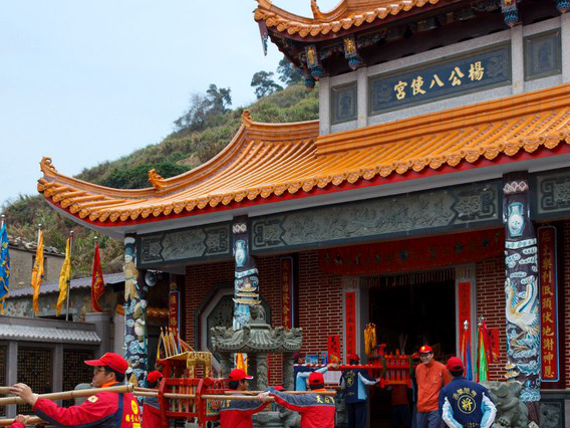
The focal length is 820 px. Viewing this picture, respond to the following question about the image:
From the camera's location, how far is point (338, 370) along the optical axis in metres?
10.6

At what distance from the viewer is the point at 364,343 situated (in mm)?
11832

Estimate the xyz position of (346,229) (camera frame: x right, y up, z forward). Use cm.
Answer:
(78, -20, 1037)

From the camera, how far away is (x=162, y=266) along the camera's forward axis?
41.3ft

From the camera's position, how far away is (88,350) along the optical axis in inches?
584

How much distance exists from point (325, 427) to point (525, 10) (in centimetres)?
639

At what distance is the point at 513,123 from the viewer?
10.4m

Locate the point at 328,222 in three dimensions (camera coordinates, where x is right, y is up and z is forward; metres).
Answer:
(0.56, -0.11, 10.57)

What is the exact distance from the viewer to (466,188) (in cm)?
949

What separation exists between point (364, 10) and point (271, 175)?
3.01 meters

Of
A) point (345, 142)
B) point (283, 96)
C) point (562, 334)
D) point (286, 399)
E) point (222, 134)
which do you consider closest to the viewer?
point (286, 399)

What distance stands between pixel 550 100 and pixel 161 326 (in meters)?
8.07

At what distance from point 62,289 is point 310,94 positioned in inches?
1498

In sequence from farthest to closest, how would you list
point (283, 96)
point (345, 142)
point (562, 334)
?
point (283, 96), point (345, 142), point (562, 334)

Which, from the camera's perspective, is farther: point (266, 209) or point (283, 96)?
point (283, 96)

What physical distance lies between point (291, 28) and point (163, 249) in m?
3.76

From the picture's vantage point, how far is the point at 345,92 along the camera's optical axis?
487 inches

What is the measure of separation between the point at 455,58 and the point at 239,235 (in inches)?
150

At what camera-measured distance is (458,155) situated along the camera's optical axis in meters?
8.83

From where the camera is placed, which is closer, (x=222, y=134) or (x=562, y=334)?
(x=562, y=334)

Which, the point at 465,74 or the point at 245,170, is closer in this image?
the point at 465,74

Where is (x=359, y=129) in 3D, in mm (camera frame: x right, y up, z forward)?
(1084, 1227, 11923)

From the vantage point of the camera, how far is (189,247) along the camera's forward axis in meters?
11.9
